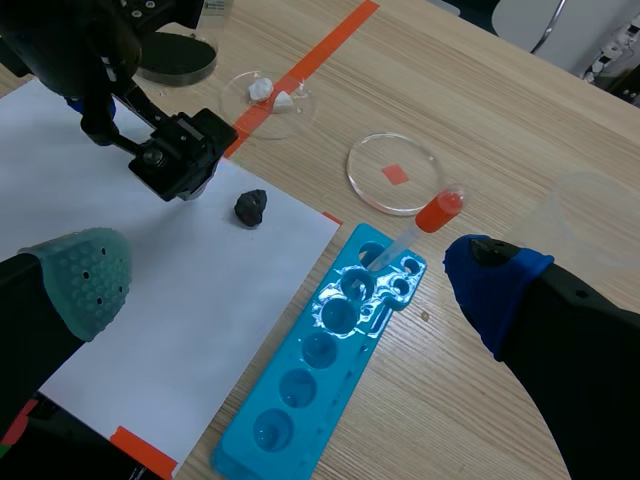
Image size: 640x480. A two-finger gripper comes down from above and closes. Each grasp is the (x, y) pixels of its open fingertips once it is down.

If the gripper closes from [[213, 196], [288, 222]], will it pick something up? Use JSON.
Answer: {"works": true}

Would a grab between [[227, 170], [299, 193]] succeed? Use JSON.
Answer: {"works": false, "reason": "misses"}

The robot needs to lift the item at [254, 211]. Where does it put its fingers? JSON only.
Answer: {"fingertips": [[225, 201], [276, 217]]}

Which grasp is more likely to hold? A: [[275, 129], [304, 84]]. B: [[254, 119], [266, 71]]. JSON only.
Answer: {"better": "B", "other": "slips"}

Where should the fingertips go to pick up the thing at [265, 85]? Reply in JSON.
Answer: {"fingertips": [[252, 120], [278, 75]]}

